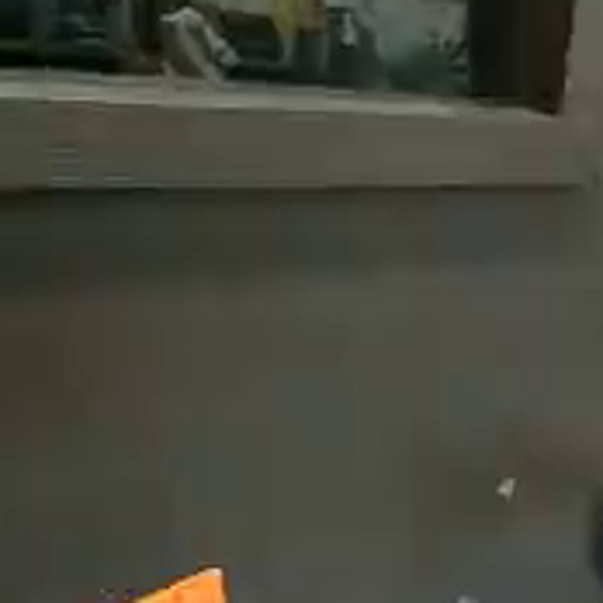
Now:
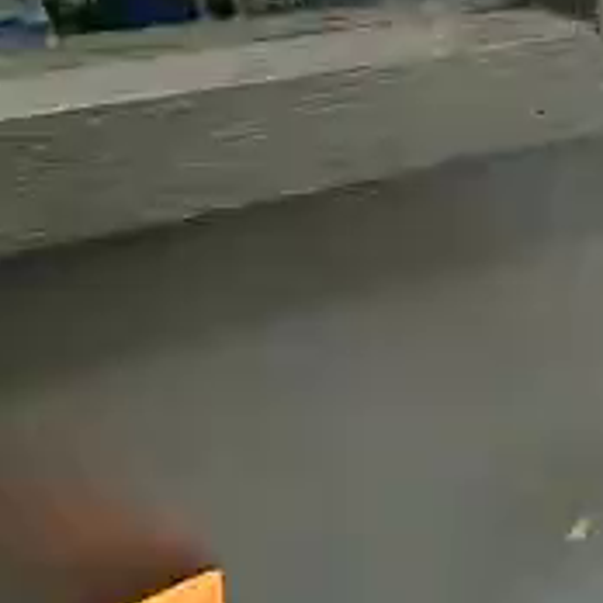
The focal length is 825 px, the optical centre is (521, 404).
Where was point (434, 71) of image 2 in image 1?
[452, 124]
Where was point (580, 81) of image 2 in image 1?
[538, 147]
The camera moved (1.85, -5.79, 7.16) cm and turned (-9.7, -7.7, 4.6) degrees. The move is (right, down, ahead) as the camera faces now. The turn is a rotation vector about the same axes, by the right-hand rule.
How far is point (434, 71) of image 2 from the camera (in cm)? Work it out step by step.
Match in image 1: (452, 124)
Lens distortion: small
Without the rotation = (452, 124) rotated by (9.7, 7.7, -4.6) degrees = (532, -39)
Shift in y = -39 - 71 = -110 px
Pixels from centre = -39 - 404 = -443 px
Depth = (focal length * move down - pixels from centre * move ahead) / shift = (825 * (-5.79) - (-443) * 7.16) / (-110) = (-4776.75 - (-3171.88)) / (-110) = -1604.87 / (-110) = 14.6 cm
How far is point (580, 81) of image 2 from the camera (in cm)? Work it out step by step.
Match in image 1: (538, 147)
Lens distortion: small
Without the rotation = (538, 147) rotated by (9.7, 7.7, -4.6) degrees = (627, -25)
Shift in y = -25 - 81 = -106 px
Pixels from centre = -25 - 404 = -429 px
Depth = (focal length * move down - pixels from centre * move ahead) / shift = (825 * (-5.79) - (-429) * 7.16) / (-106) = (-4776.75 - (-3071.64)) / (-106) = -1705.11 / (-106) = 16.1 cm
